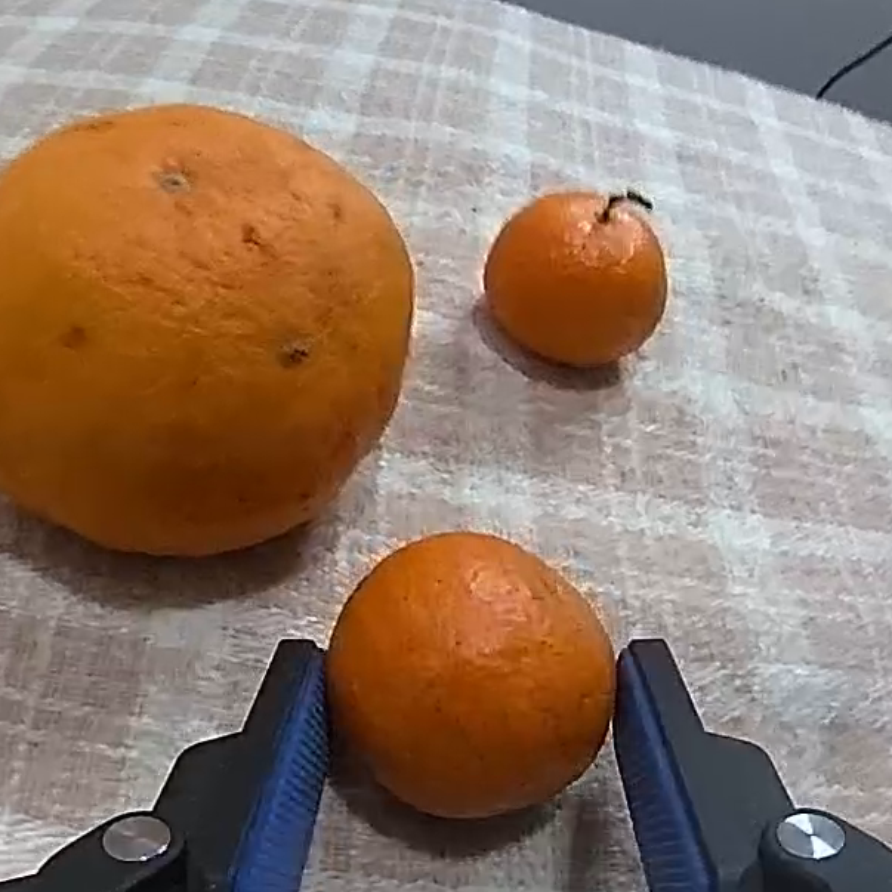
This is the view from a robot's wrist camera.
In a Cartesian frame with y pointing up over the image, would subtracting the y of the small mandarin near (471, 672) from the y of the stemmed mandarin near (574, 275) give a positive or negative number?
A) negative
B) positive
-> B) positive
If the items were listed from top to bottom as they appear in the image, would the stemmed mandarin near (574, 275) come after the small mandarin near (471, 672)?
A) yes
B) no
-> B) no
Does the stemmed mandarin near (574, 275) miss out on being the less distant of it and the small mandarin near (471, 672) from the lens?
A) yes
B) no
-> A) yes
